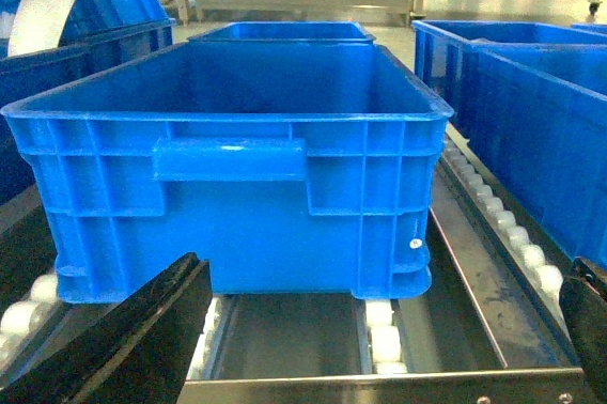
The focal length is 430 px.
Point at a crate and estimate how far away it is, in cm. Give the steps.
Position in the image: (230, 180)
Edge pixels: (35, 173), (433, 168)
Size in the image = √((433 − 35)² + (173 − 168)²) = 398 px
Real size ≈ 29.5 cm
Depth = focal length × real size ÷ size in the image = 430 × 29.5 ÷ 398 = 31.9 cm
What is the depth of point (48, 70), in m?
0.583
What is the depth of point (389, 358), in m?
0.327
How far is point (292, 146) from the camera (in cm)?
29.6
